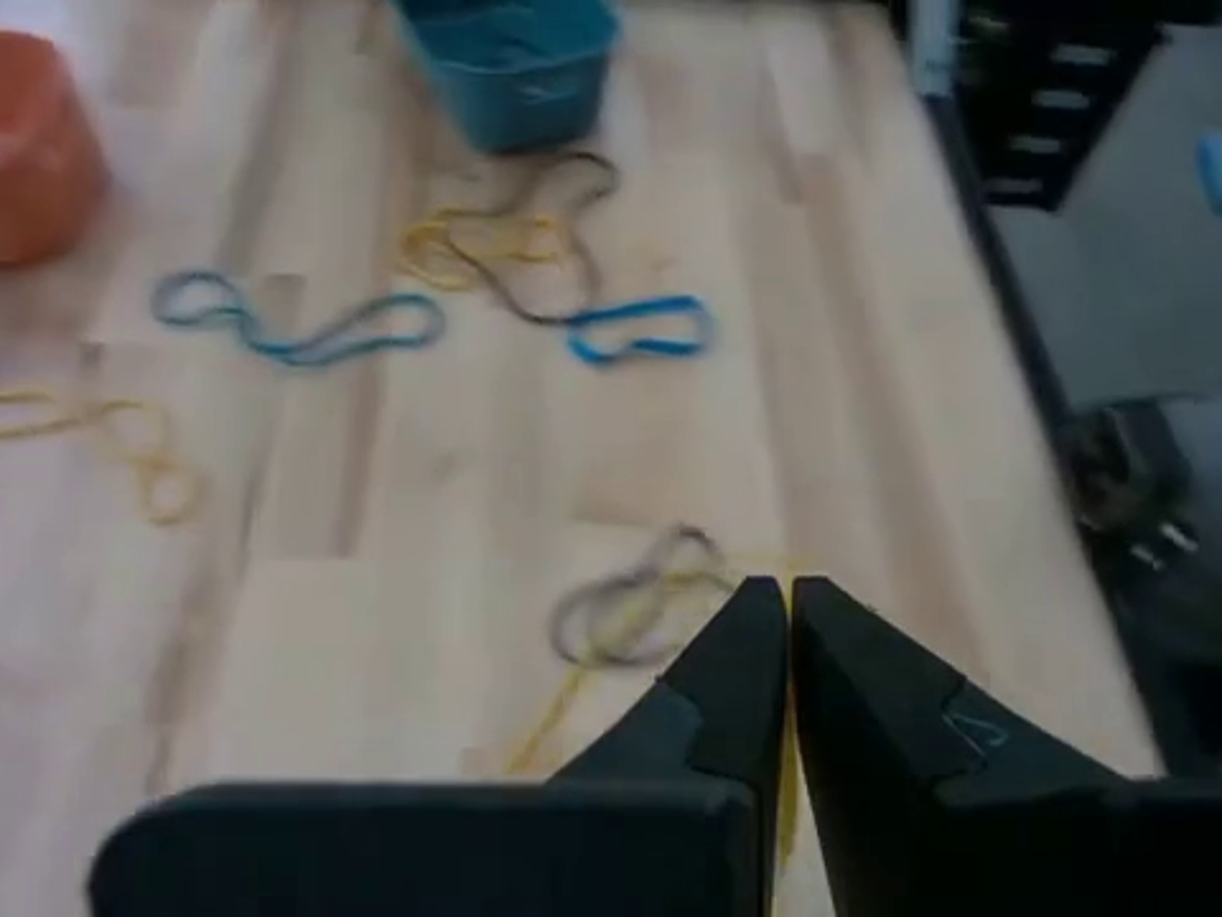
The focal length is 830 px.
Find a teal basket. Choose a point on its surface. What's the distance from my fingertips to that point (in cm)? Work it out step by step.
Where the fingertips would meet: at (788, 610), depth ≈ 11.0 cm
Teal basket: at (505, 98), depth ≈ 43.3 cm
Forward = object depth − fingertip depth = 43.3 − 11.0 = 32.3 cm
Right of the fingertips ≈ -11.9 cm
Down from the fingertips ≈ -21.3 cm
Total distance = √(forward² + right² + down²) = √(32.3² + (-11.9)² + (-21.3)²) = 40.5 cm
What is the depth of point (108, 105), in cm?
45.0
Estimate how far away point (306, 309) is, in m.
0.40
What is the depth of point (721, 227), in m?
0.46
